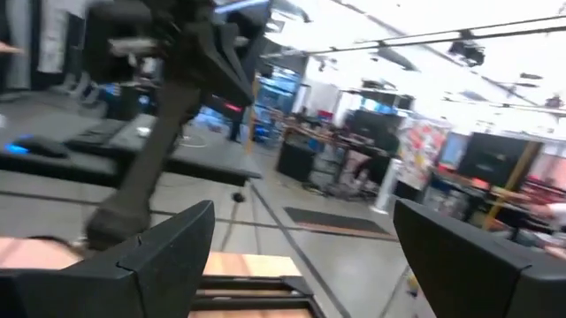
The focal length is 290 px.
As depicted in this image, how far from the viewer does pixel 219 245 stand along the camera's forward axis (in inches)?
89.70

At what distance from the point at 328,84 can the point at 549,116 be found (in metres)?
3.22

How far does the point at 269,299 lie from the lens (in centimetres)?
55.7

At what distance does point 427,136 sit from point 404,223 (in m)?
5.60

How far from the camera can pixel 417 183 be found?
202.89 inches

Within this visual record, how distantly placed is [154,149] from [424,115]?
5.20m

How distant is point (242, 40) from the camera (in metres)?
0.32

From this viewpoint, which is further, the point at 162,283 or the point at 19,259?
the point at 19,259

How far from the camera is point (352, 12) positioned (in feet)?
13.88

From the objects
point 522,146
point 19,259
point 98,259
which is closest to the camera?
point 98,259

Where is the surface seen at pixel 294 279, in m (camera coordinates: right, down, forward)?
(0.030, 0.263, 0.633)

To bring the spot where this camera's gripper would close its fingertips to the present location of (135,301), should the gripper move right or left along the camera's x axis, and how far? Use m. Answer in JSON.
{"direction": "left", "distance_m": 0.040}

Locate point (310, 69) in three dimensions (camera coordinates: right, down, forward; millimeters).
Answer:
(550, -1655, 5161)

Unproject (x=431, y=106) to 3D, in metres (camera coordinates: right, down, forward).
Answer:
(2.546, -0.923, 4.809)

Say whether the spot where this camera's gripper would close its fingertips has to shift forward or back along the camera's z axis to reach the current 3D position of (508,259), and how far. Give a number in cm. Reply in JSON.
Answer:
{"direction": "back", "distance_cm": 4.7}

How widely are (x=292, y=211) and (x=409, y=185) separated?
2.86 meters

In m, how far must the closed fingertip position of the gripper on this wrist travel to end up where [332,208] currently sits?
4.03

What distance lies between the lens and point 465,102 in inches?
182.52

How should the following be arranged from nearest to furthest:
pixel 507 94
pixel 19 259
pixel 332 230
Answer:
pixel 19 259 → pixel 332 230 → pixel 507 94

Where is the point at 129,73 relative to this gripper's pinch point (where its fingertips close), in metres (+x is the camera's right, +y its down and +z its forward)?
(-0.133, -0.090, 0.122)

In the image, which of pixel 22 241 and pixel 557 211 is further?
pixel 557 211

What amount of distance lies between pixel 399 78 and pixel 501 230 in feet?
10.47

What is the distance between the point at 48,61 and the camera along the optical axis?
4119 mm

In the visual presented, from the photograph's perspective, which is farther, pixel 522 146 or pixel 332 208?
pixel 332 208

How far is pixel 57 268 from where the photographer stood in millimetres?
488

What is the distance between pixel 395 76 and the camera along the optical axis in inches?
192.22

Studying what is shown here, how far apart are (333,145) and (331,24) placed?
75.01 inches
